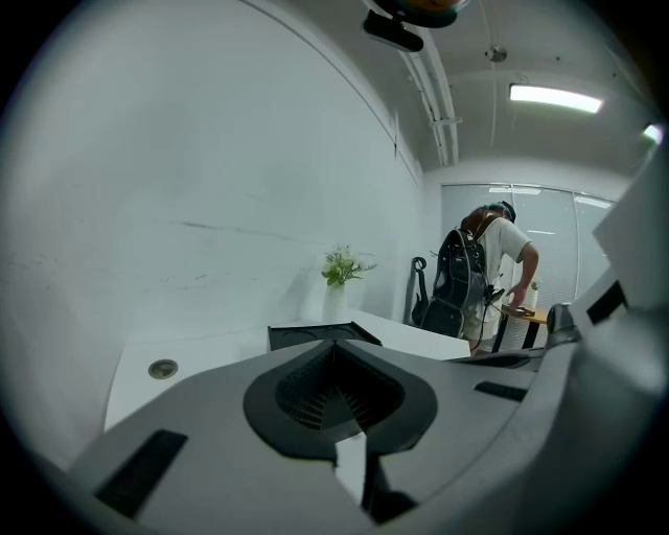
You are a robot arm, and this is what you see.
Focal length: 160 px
The range from the camera to the box seen at (x=310, y=334) is 13.6in.
The range from the camera to the spot at (x=390, y=326) is 24.3in.
The range from the camera to the spot at (x=352, y=223) is 30.5in.
The range from the camera to the spot at (x=432, y=192) is 83.4in.
The range from the camera to the spot at (x=444, y=170) is 78.2in.
The range from the camera to the spot at (x=355, y=307) is 35.8in.
Weighing the spot at (x=349, y=307) against the spot at (x=301, y=260) for camera distance, the nearer is the spot at (x=301, y=260).
